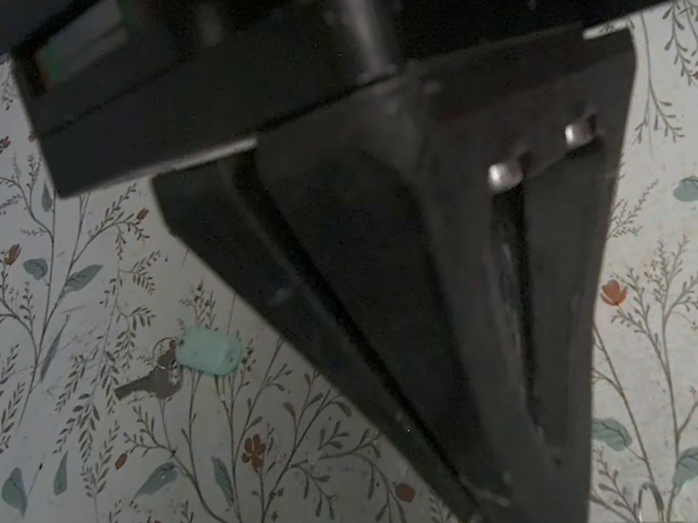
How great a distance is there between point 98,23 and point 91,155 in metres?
0.018

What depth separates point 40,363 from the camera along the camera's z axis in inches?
19.50

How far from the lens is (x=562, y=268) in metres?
0.099

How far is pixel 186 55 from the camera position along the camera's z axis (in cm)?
7.6

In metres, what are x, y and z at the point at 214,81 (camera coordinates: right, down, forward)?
(-0.014, -0.019, 0.074)

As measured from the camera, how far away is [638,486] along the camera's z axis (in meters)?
0.264

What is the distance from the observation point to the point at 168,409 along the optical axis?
0.419m

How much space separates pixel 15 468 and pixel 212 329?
0.539ft

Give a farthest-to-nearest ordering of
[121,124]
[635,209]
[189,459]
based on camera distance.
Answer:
[189,459]
[635,209]
[121,124]

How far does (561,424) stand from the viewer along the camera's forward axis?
0.101m

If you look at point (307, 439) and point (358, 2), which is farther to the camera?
point (307, 439)

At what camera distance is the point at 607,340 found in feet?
0.943

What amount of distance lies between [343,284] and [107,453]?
39.6 cm

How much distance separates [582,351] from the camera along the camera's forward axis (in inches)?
4.10

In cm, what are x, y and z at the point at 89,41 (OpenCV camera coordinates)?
(-3.2, -2.6, 8.6)

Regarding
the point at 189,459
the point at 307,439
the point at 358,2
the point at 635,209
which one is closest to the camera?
the point at 358,2

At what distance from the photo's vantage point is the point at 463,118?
68 millimetres

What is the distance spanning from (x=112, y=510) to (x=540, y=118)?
398 millimetres

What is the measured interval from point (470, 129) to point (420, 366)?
0.029m

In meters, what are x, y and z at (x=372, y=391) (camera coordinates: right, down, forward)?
(0.004, 0.016, 0.092)

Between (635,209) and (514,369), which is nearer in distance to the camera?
(514,369)

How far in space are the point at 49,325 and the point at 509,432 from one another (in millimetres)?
471

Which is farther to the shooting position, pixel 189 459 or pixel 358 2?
pixel 189 459
